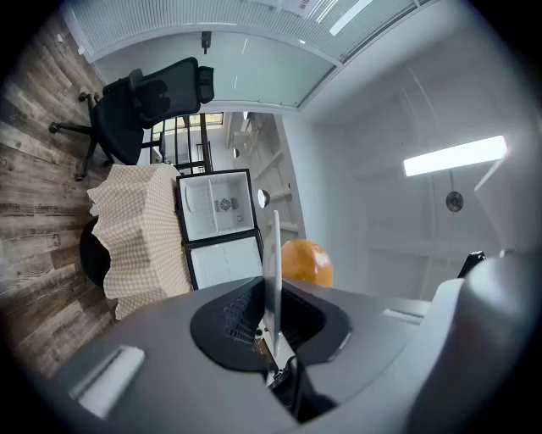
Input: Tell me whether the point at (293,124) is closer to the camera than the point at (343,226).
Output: yes
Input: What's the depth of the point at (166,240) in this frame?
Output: 0.48 m
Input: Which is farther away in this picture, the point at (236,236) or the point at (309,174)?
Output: the point at (309,174)
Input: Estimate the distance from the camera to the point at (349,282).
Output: 2.32 m
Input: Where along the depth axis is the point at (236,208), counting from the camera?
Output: 0.98 m
